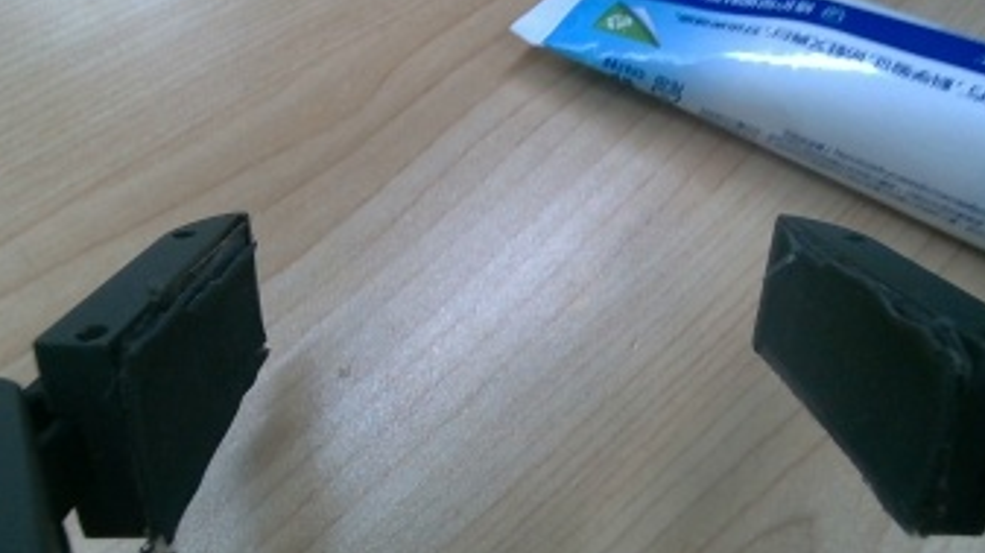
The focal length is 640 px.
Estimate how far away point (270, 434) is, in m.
0.114
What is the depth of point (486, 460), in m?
0.114
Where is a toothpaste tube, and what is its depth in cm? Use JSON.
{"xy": [936, 118], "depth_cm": 12.1}
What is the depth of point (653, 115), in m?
0.153
